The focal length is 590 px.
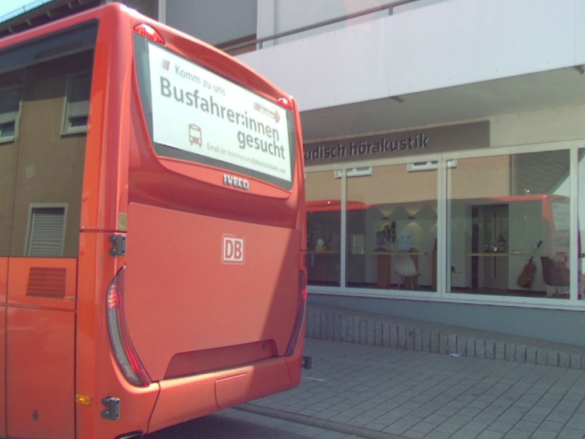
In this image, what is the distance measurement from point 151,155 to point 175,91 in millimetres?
439

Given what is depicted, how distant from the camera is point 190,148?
11.2ft

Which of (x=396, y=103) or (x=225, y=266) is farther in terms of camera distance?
(x=396, y=103)

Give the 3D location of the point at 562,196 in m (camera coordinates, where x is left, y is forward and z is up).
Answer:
(-5.75, 13.22, 0.47)

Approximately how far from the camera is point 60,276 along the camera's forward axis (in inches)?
129

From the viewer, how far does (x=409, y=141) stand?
401 inches

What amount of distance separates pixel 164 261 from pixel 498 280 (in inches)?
511

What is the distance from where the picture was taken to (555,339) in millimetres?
8861

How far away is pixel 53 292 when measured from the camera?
10.6ft

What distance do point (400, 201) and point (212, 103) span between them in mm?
11951

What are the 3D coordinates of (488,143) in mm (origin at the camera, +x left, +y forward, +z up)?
(-3013, 9470, 1145)

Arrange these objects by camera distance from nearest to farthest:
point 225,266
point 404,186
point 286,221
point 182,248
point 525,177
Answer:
point 182,248, point 225,266, point 286,221, point 525,177, point 404,186

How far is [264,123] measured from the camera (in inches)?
167

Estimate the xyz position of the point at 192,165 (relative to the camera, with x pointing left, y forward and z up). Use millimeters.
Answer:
(604, 3477, 314)

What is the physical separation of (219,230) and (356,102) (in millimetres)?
5238

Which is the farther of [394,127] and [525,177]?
[525,177]

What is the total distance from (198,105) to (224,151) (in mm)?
343

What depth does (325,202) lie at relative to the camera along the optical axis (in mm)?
5085

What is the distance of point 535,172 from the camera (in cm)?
1353

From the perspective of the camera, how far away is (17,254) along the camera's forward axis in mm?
3453

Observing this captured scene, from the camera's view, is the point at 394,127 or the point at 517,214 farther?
the point at 517,214

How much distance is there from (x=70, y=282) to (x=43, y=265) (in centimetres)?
26

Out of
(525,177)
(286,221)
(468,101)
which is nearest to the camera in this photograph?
(286,221)
